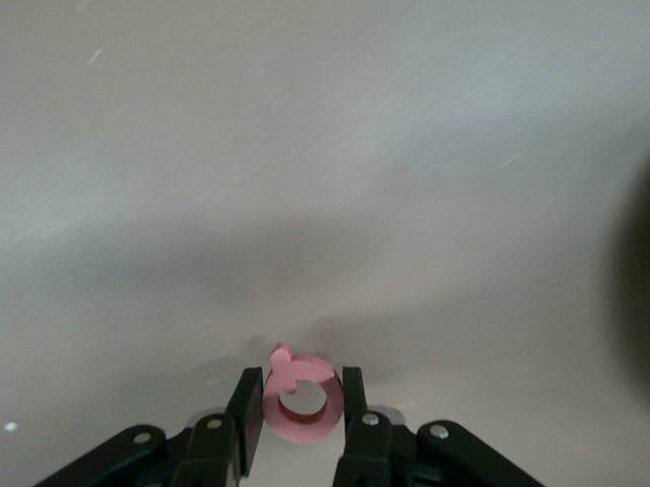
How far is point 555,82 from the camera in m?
0.174

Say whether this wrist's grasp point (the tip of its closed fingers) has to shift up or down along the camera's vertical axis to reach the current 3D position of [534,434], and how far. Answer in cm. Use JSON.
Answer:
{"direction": "down", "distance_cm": 3.7}

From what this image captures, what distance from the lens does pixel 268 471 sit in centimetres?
19.6

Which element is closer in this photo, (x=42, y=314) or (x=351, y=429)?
(x=351, y=429)

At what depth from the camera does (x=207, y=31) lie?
0.166 m

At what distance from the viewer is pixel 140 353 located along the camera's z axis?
185mm

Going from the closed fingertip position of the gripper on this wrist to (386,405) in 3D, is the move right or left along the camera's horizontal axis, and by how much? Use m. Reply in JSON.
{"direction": "right", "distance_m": 0.040}

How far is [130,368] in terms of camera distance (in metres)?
0.186

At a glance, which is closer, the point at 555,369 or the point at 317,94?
the point at 317,94

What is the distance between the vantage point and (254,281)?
18.2 cm

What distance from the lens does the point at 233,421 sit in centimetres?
11.7

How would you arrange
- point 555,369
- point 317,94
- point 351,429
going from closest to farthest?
point 351,429 < point 317,94 < point 555,369

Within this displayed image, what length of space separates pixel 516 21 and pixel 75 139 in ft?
0.654

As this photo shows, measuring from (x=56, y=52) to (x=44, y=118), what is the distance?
0.028m

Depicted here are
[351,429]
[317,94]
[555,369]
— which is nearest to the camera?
[351,429]

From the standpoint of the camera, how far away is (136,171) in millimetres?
173

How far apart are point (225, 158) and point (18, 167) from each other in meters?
0.091

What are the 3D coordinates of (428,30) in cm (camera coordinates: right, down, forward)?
(4.4, -9.3, 16.9)

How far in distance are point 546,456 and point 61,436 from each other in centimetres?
24.3

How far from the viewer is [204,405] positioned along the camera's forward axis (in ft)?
0.623

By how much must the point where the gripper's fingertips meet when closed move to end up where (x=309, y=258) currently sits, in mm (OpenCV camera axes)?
(2, -54, 18)

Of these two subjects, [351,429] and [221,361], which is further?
[221,361]

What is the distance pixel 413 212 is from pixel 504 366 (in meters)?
0.089

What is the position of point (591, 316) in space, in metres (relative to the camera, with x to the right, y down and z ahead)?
(0.128, 0.034, 0.188)

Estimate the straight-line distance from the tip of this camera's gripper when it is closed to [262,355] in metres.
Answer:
0.032

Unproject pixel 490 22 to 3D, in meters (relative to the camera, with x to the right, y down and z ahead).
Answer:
(0.071, -0.097, 0.169)

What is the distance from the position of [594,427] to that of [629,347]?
4.5 centimetres
